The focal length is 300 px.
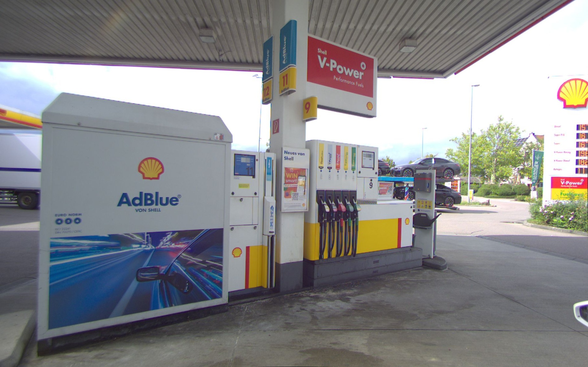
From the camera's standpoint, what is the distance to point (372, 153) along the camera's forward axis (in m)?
5.12

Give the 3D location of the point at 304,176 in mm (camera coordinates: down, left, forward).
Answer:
(-127, -127, 4406)

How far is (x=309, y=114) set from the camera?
4.17 m

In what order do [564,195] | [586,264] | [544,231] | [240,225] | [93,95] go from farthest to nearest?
[564,195] > [544,231] > [586,264] > [240,225] > [93,95]

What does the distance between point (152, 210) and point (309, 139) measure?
2317mm

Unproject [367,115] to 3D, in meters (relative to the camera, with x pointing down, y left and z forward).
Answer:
(-1.18, -1.25, 5.29)

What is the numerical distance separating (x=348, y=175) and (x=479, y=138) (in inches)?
3081

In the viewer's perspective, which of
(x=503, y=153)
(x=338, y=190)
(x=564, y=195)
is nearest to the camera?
(x=338, y=190)

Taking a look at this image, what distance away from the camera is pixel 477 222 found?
46.7 ft

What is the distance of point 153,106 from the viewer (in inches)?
126

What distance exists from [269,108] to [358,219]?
221 cm

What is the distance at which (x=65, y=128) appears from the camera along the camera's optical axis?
2.75 meters

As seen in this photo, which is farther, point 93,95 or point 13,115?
point 13,115

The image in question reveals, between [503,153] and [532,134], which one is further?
[532,134]

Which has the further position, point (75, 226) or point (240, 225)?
point (240, 225)

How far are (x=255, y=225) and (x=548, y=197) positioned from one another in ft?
55.7

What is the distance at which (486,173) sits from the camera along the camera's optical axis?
232 feet

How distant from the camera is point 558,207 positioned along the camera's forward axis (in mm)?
12865

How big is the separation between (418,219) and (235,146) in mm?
4231

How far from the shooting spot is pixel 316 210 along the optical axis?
4.45m

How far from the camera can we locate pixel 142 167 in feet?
10.2

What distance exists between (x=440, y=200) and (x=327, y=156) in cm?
1900

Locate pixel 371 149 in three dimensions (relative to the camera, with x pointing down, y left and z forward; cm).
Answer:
(-58, -125, 505)
